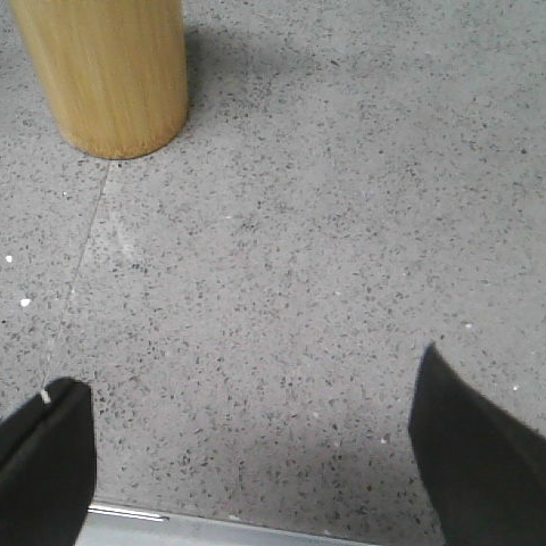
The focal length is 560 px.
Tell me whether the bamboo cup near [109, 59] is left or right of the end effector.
Left.
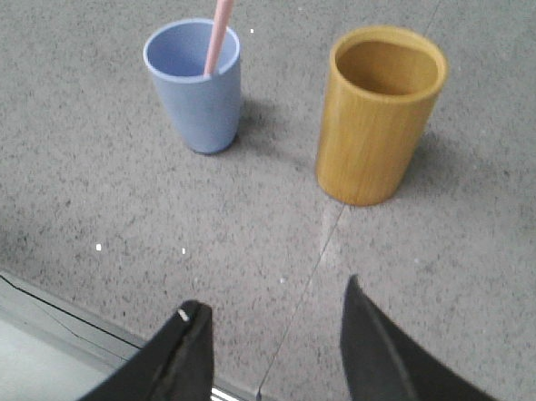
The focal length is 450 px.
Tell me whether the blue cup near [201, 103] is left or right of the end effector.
Left.
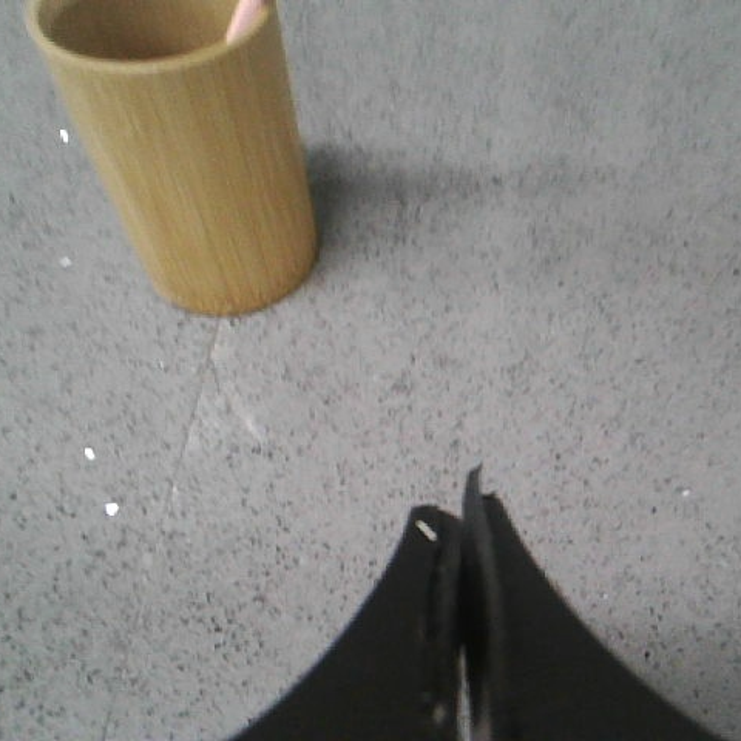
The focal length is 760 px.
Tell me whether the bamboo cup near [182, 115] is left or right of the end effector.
Left.
